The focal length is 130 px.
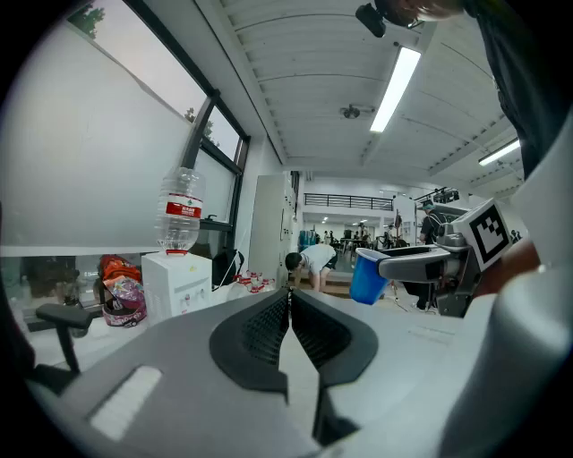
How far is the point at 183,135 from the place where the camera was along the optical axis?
0.894 m

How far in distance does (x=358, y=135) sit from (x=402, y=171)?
162.0 cm

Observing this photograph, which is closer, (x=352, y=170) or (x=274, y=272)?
(x=274, y=272)

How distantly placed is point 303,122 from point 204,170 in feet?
5.452

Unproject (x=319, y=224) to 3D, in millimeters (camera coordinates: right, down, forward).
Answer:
(1063, -83, 4530)

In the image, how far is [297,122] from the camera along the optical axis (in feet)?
6.053

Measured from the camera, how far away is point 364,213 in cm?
418.1

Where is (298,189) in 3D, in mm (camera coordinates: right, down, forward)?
(353, -1242, 4382)

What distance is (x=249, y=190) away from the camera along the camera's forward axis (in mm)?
1781

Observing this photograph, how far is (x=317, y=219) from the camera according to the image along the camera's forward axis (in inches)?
178.81

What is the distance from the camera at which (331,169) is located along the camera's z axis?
2788 mm

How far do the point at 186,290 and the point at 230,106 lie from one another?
77.64 inches

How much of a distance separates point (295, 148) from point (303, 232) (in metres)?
1.972

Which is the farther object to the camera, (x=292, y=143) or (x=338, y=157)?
(x=338, y=157)

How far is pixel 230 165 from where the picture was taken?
154.5cm

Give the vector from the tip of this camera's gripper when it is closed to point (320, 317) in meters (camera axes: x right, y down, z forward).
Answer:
(0.012, 0.002, -0.038)

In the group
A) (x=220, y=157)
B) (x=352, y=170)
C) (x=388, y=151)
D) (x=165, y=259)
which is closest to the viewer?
(x=165, y=259)

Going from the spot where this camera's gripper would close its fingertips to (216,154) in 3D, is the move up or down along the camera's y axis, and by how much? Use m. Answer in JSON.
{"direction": "up", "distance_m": 0.840}

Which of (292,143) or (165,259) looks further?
(292,143)

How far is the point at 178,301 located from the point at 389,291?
3060mm

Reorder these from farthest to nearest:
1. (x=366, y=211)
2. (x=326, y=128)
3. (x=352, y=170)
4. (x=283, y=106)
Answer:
(x=366, y=211) > (x=352, y=170) > (x=326, y=128) > (x=283, y=106)

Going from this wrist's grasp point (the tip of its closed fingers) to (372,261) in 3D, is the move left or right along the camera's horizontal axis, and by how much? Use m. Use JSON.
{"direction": "right", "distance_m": 0.106}

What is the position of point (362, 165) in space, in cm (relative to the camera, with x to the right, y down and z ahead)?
(163.4, -133.9, 261.8)

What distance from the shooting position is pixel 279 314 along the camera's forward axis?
91 mm

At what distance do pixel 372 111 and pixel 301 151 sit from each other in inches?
62.08

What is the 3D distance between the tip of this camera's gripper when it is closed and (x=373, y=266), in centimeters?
11.8

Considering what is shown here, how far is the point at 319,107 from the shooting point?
149.7cm
